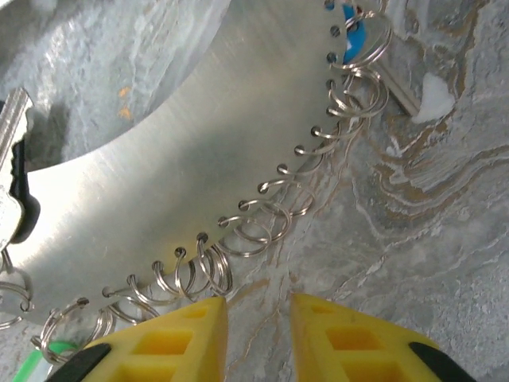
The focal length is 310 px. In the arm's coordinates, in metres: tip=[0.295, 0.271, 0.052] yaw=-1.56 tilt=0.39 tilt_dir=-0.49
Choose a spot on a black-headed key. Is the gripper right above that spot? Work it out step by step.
Black-headed key: at (17, 187)
Where the gripper would land: (241, 269)
Error right in the image ≈ -0.076 m
Error up in the image ≈ 0.037 m
Image right, in the arm's axes = (cos(yaw), sin(yaw)) = (cos(-1.56), sin(-1.56)) = (0.011, -1.000)
Image up, in the arm's axes = (-sin(yaw), cos(yaw)) = (1.000, 0.011)
Move = error right × image right + error up × image up = -0.076 × (0.011, -1.000) + 0.037 × (1.000, 0.011) = (0.036, 0.076) m
Goal = tip + move = (0.295, 0.271) + (0.036, 0.076) = (0.331, 0.347) m
Distance to move = √(0.036² + 0.076²) = 0.084 m
Lined up (within 0.02 m)? 0.084 ≥ 0.02, so no
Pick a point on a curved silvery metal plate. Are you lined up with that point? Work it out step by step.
Curved silvery metal plate: at (183, 135)
Where the gripper would land: (241, 269)
Error right in the image ≈ -0.020 m
Error up in the image ≈ 0.053 m
Image right, in the arm's axes = (cos(yaw), sin(yaw)) = (cos(-1.56), sin(-1.56)) = (0.011, -1.000)
Image up, in the arm's axes = (-sin(yaw), cos(yaw)) = (1.000, 0.011)
Move = error right × image right + error up × image up = -0.020 × (0.011, -1.000) + 0.053 × (1.000, 0.011) = (0.053, 0.021) m
Goal = tip + move = (0.295, 0.271) + (0.053, 0.021) = (0.348, 0.292) m
Distance to move = √(0.053² + 0.021²) = 0.057 m
Lined up (within 0.02 m)? 0.057 ≥ 0.02, so no
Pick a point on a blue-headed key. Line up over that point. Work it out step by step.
Blue-headed key: at (355, 36)
Where the gripper would land: (241, 269)
Error right in the image ≈ 0.044 m
Error up in the image ≈ 0.091 m
Image right, in the arm's axes = (cos(yaw), sin(yaw)) = (cos(-1.56), sin(-1.56)) = (0.011, -1.000)
Image up, in the arm's axes = (-sin(yaw), cos(yaw)) = (1.000, 0.011)
Move = error right × image right + error up × image up = 0.044 × (0.011, -1.000) + 0.091 × (1.000, 0.011) = (0.091, -0.043) m
Goal = tip + move = (0.295, 0.271) + (0.091, -0.043) = (0.386, 0.228) m
Distance to move = √(0.091² + (-0.043)²) = 0.101 m
Already lined up (within 0.02 m)? 0.101 ≥ 0.02, so no
